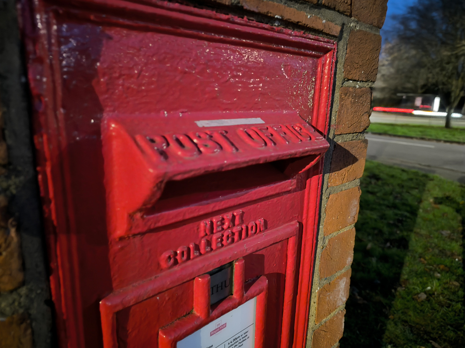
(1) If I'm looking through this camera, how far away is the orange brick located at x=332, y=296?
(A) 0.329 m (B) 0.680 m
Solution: (B)
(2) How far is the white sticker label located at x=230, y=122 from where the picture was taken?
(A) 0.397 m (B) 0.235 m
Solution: (A)
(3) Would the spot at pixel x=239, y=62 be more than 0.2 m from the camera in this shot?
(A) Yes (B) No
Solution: (A)
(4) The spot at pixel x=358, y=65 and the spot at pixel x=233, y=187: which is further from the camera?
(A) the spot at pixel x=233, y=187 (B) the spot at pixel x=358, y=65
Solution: (B)
